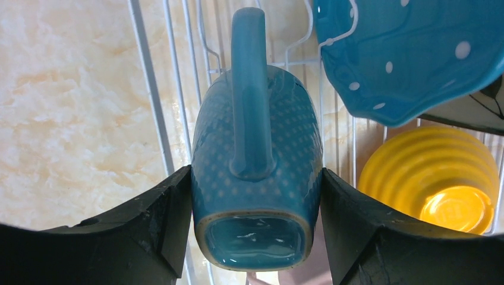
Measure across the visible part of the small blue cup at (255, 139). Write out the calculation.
True span ≈ 6.4 cm
Edges: (194, 139), (320, 139)
Span in pixels = 320 - 194 = 126 px
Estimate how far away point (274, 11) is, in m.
0.241
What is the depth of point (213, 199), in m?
0.103
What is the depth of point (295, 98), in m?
0.136
